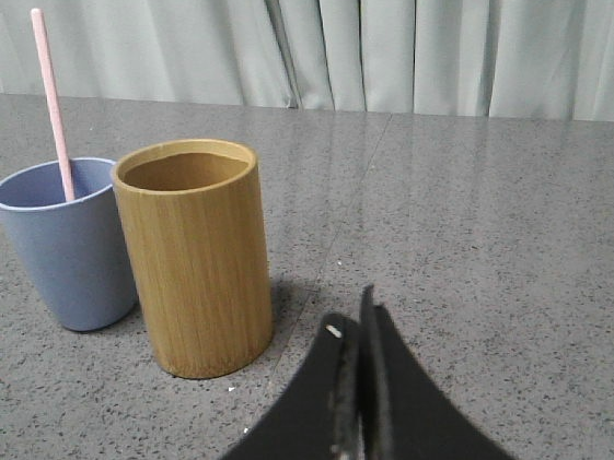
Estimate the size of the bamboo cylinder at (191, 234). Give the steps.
Real span ≈ 15.0 cm
Endpoints: (182, 140), (206, 377)
Span in the image = √((206 − 182)² + (377 − 140)²) = 238 px
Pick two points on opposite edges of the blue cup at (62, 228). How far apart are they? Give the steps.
Real span ≈ 12.1 cm
Endpoints: (51, 161), (81, 330)
Span in the image = √((81 − 51)² + (330 − 161)²) = 172 px
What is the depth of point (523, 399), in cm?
31.6
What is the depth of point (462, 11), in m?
0.724
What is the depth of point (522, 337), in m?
0.363
